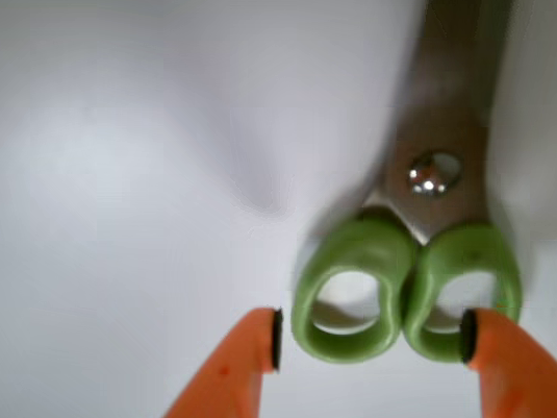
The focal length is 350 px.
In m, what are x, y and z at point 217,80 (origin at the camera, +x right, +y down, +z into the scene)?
(-0.011, -0.023, 0.067)

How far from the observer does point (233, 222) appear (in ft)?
0.258

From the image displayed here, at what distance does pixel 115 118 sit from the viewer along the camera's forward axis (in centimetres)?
7.3

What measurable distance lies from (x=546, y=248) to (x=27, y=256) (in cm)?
11.9

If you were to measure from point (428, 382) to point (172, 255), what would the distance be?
78 millimetres

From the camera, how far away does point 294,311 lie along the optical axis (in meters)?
0.080

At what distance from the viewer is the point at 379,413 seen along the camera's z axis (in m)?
0.104

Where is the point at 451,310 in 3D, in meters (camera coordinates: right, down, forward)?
(0.043, 0.025, 0.084)

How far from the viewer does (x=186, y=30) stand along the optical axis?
2.56 inches

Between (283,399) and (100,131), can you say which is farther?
(283,399)

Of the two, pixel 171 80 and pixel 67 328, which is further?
pixel 67 328

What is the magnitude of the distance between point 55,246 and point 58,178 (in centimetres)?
1.8

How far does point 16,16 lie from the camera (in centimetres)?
6.8

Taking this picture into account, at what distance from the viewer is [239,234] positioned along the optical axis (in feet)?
0.262

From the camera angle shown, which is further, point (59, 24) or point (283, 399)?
point (283, 399)

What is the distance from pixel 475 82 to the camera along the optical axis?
0.060 meters

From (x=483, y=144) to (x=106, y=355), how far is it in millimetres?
110

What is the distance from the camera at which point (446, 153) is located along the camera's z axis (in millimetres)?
64

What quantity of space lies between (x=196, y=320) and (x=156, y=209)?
0.105 ft

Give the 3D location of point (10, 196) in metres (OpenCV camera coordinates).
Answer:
(-0.059, -0.003, 0.084)
